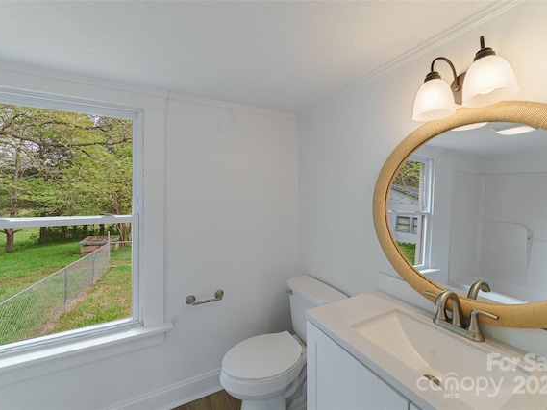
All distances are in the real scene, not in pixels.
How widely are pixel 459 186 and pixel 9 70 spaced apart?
7.46ft

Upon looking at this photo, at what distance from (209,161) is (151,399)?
5.34 ft

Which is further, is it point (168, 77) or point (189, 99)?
point (189, 99)

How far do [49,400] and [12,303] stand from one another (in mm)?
573

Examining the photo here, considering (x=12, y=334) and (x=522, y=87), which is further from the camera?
(x=12, y=334)

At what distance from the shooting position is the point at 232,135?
1.81m

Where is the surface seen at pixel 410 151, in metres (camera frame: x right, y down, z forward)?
(0.67, -0.26, 1.15)

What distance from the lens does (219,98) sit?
170cm

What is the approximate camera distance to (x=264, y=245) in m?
1.95

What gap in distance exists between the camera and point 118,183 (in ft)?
5.17

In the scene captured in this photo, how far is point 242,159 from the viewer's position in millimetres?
1855

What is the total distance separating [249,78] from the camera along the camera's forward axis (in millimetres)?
1406

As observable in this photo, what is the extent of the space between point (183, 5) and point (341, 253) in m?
1.50

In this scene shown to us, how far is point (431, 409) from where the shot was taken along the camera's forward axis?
614 mm

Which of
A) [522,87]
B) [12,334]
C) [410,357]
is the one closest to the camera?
[522,87]

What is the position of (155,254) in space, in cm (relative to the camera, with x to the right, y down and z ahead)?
(-77, 33, 158)

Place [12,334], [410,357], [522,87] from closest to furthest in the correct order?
[522,87]
[410,357]
[12,334]

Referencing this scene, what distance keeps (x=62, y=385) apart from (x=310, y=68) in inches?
88.2

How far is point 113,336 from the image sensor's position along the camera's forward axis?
149 cm

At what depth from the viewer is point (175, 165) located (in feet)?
5.40

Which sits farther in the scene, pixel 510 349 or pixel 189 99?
pixel 189 99

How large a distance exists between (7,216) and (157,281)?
2.79 ft

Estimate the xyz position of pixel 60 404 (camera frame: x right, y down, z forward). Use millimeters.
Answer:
(-1198, 1124, 1377)
